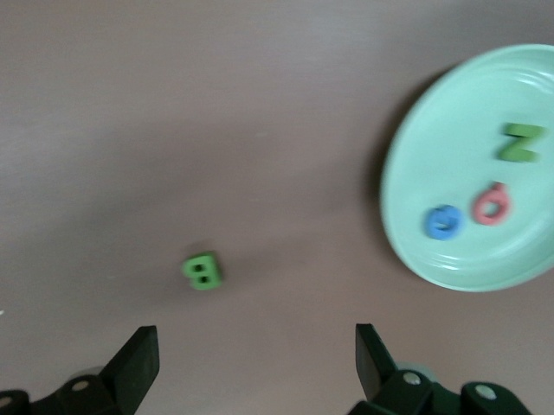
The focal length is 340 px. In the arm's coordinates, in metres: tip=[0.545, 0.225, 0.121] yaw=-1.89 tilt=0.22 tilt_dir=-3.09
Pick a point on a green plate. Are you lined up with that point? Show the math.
Green plate: pixel (443, 160)
Going straight down, the gripper lands at: (252, 233)
Offset right in the picture ≈ 0.159 m
Offset up in the picture ≈ 0.058 m
Picture right, in the arm's axes = (cos(yaw), sin(yaw)) = (cos(-1.89), sin(-1.89)) = (-0.314, -0.949)
Picture up, in the arm's axes = (-sin(yaw), cos(yaw)) = (0.949, -0.314)
Move = offset right × picture right + offset up × picture up = 0.159 × (-0.314, -0.949) + 0.058 × (0.949, -0.314) = (0.005, -0.169) m
New position = tip + move = (0.545, 0.225) + (0.005, -0.169) = (0.550, 0.056) m
Length of the move = √(0.005² + (-0.169)²) = 0.169 m
Lined up (within 0.02 m)? 0.169 ≥ 0.02, so no
